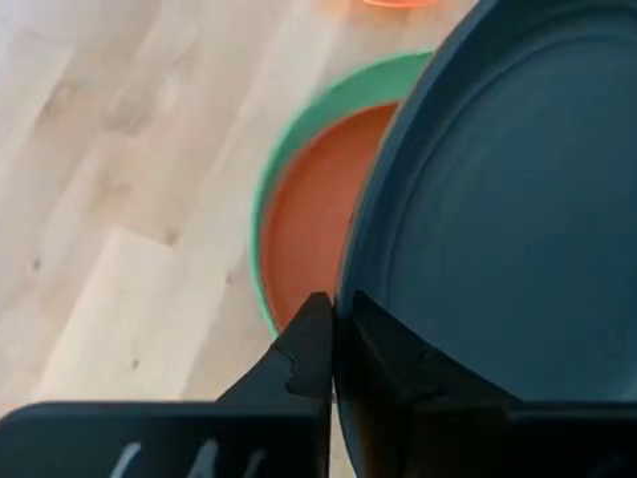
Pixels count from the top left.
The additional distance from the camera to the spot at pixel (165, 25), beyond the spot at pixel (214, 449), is thirty centimetres.
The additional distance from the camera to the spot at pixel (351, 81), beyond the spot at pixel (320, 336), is twenty-one centimetres.
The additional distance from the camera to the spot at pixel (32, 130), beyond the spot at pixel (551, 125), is eighteen centimetres.
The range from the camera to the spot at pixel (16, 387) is twenty-eight centimetres.
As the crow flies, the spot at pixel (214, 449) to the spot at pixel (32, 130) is thirty-six centimetres.
